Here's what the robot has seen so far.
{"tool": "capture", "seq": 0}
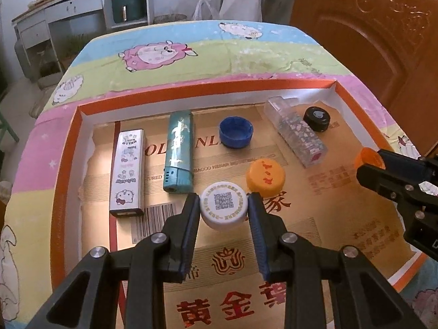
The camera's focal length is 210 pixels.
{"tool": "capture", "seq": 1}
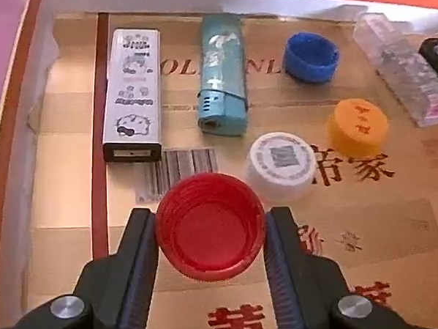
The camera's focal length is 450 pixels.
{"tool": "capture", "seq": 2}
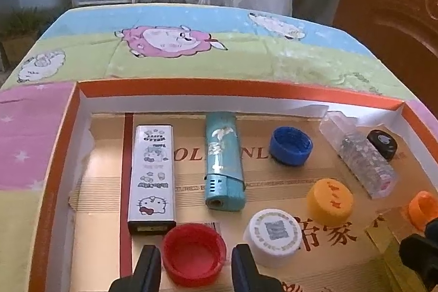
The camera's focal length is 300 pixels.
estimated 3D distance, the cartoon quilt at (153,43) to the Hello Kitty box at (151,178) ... 22.1 centimetres.
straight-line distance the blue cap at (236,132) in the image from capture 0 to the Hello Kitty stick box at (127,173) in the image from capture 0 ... 10.0 centimetres.
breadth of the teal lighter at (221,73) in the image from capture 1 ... 2.2 centimetres.
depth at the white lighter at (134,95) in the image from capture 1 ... 20.0 centimetres.
